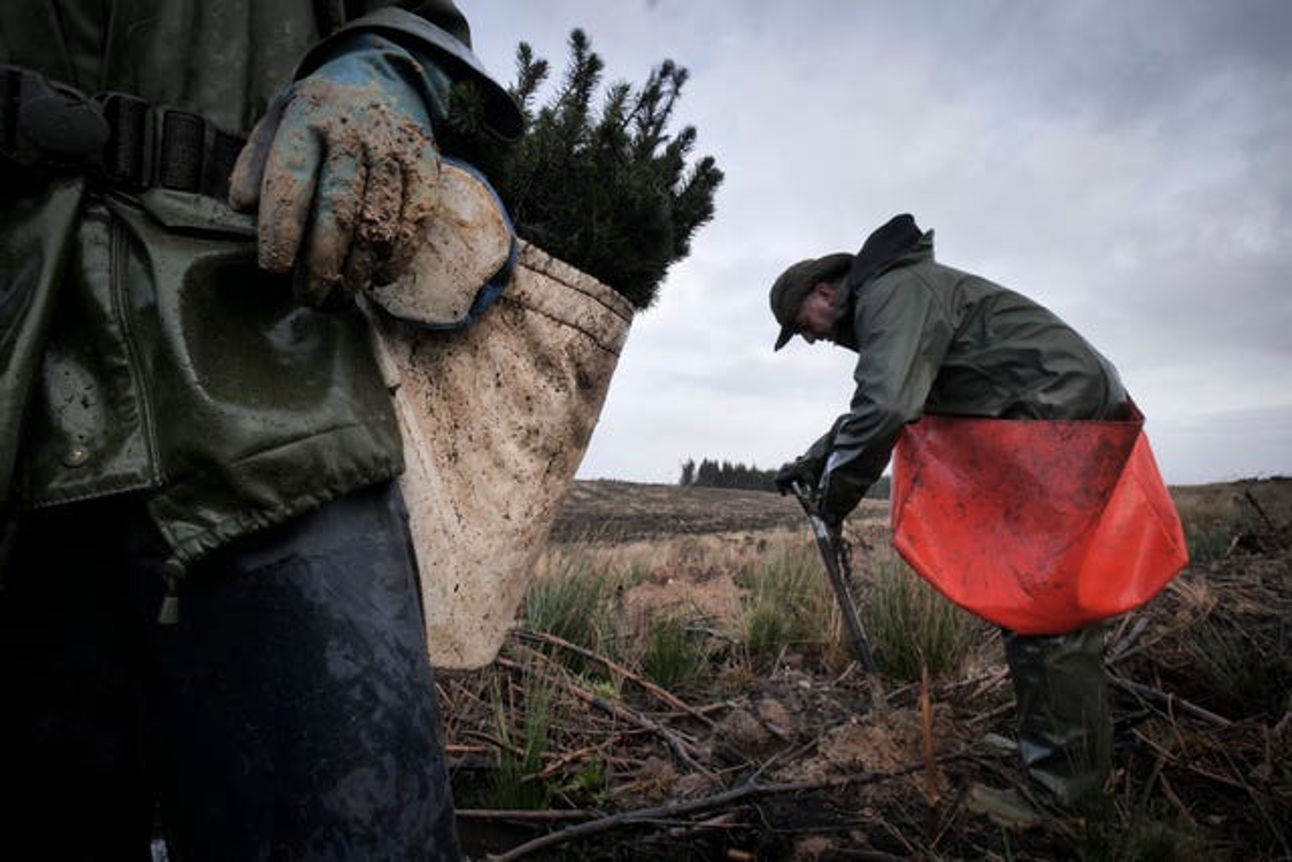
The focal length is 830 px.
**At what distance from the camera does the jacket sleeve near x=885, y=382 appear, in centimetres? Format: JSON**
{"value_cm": 156.5}

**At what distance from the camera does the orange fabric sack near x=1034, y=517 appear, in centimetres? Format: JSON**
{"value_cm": 147.3}

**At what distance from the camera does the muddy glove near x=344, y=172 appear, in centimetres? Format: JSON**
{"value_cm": 58.6}

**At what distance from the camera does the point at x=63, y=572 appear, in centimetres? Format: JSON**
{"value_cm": 63.9}

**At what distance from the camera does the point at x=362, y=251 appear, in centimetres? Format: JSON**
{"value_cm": 59.8}

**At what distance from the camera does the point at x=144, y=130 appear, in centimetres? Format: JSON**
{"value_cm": 63.7}

